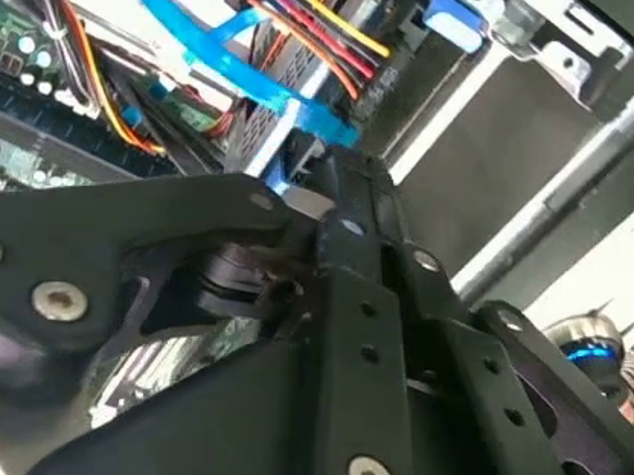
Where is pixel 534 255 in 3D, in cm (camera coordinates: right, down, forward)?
(7.1, 0.6, 19.8)

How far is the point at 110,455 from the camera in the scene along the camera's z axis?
6.1 cm

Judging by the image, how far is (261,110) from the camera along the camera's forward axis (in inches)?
9.11

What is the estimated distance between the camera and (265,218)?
10.9cm

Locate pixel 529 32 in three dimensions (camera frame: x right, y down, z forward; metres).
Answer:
(0.061, -0.058, 0.170)

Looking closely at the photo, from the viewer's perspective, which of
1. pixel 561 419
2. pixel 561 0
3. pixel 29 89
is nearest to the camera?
pixel 561 419

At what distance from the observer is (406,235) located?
13.7 centimetres

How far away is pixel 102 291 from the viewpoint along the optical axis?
75mm

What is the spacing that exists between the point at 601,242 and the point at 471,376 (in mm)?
129

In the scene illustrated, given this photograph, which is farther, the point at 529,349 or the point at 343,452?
the point at 529,349

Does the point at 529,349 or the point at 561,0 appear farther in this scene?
the point at 561,0

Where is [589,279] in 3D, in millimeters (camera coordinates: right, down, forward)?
(201, 31, 447)

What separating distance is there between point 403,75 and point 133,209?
11.3 centimetres

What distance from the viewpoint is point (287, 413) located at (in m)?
0.076

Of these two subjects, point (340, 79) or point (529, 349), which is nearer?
point (529, 349)

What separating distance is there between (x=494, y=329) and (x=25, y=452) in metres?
0.083

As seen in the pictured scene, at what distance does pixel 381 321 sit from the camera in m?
0.089

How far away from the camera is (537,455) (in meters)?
0.079

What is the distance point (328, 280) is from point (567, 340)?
421 mm

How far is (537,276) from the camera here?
0.204 meters

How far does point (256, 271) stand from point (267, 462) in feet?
0.150

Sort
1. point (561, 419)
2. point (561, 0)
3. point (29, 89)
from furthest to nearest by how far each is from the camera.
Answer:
point (29, 89) > point (561, 0) > point (561, 419)

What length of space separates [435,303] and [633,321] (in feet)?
1.419
